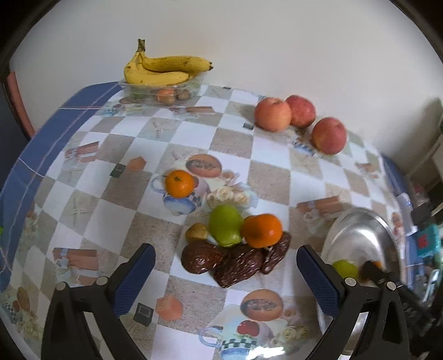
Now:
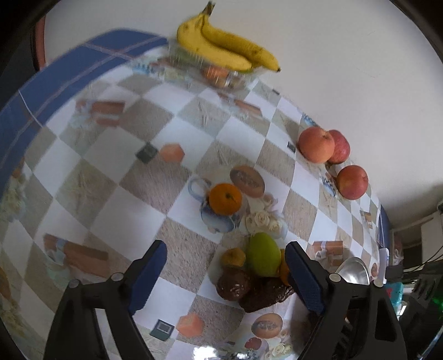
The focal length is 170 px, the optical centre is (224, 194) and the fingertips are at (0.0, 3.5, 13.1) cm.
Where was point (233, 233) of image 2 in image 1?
[196, 212]
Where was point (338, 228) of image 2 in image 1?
[326, 184]
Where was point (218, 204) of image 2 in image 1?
[171, 188]
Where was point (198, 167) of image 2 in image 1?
[157, 168]
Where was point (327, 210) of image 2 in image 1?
[306, 170]
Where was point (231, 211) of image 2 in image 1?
[185, 192]
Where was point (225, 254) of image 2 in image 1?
[187, 231]
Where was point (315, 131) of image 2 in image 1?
[264, 103]
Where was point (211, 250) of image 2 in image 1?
[177, 231]
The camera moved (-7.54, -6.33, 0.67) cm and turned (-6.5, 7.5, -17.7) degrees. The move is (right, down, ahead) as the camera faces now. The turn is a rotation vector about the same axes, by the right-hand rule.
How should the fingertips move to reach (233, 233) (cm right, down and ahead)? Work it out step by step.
Match in image 1: (196, 212)
Lens distortion: small
Corrected for the turn = (196, 212) rotated by (6.5, -7.5, 17.7) degrees = (172, 180)
Disparity in x = 172 - 233 = -61 px
Pixels from centre = 172 - 224 = -52 px
Depth = (focal length · move right - pixels from centre · move ahead) / disparity = (170 · (-7.54) - (-52) · 0.67) / (-61) = (-1281.8 - (-34.84)) / (-61) = -1246.96 / (-61) = 20.4 cm
Right of the camera = (x - centre x) · depth / focal length = (233 - 224) · 20.4 / 170 = 1.1 cm
Down from the camera = (y - centre y) · depth / focal length = (233 - 194) · 20.4 / 170 = 4.7 cm
From the fingertips = (right, down, depth) - fingertips = (1.1, 4.7, 20.4) - (0.0, 3.5, 13.1) = (1.1, 1.2, 7.3) cm
Is that point where the fingertips would close? no
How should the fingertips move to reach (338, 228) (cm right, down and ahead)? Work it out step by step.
Match in image 1: (326, 184)
Lens distortion: too large to triangulate
Depth ≈ 27.4 cm
Right of the camera ≈ 22.3 cm
Down from the camera ≈ 6.5 cm
From the fingertips = (right, down, depth) - fingertips = (22.3, 6.5, 27.4) - (0.0, 3.5, 13.1) = (22.3, 3.0, 14.3) cm
Is that point where the fingertips would close? no
